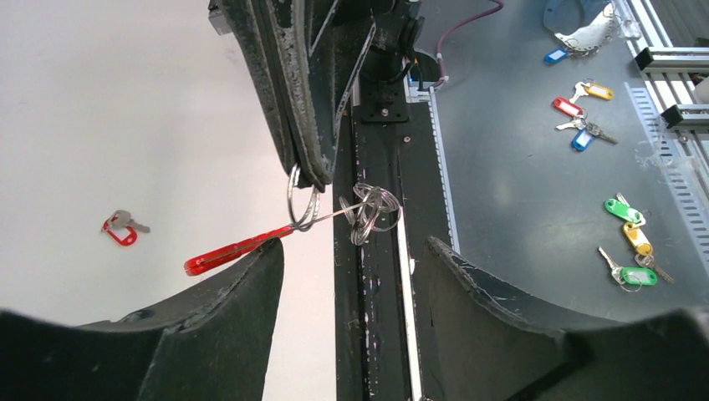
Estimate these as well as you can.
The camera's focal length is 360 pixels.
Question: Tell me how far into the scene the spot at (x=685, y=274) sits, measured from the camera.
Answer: 473 mm

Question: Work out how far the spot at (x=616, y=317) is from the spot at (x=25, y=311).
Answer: 706 mm

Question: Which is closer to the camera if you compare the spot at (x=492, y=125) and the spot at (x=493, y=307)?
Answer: the spot at (x=493, y=307)

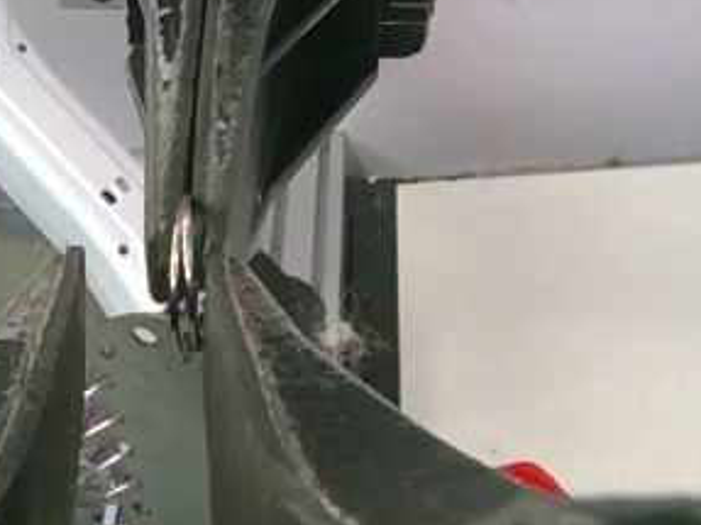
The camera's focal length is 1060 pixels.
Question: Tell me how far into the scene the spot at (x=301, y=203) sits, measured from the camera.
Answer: 773 mm

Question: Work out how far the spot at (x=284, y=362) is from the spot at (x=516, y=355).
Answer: 568 mm

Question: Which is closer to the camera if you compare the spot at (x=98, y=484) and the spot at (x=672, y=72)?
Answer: the spot at (x=98, y=484)

